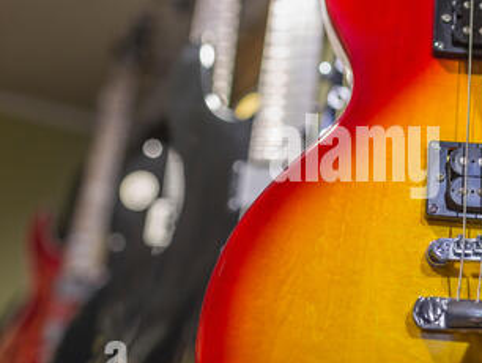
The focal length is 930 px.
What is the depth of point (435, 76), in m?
0.59
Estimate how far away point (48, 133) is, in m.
1.85
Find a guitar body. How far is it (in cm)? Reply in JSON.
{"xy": [172, 267], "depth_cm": 76.0}
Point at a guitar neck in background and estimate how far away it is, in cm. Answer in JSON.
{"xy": [101, 179], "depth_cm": 140.5}
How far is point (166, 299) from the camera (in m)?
0.75
